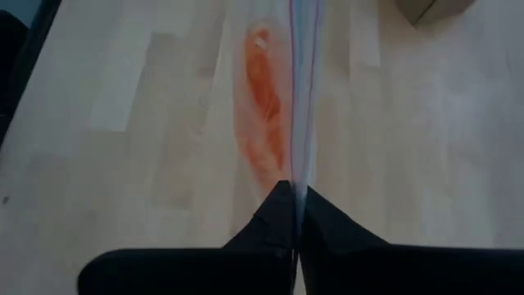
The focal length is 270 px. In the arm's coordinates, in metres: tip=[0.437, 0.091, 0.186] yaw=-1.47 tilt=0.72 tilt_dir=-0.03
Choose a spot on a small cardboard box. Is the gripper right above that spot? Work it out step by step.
Small cardboard box: pixel (417, 12)
Spot straight below the gripper: (254, 225)
Gap right in the picture ~ 0.220 m
Gap up in the picture ~ 0.285 m
Picture right, in the arm's axes = (cos(yaw), sin(yaw)) = (cos(-1.47), sin(-1.47)) = (0.101, -0.995)
Picture up, in the arm's axes = (-sin(yaw), cos(yaw)) = (0.995, 0.101)
Move = gap right * picture right + gap up * picture up = 0.220 * (0.101, -0.995) + 0.285 * (0.995, 0.101) = (0.306, -0.190) m
Target = tip + move = (0.437, 0.091) + (0.306, -0.190) = (0.743, -0.099) m
Length of the move = sqrt(0.306**2 + (-0.190)**2) = 0.360 m
Lined up (within 0.02 m)? 0.360 >= 0.02, so no
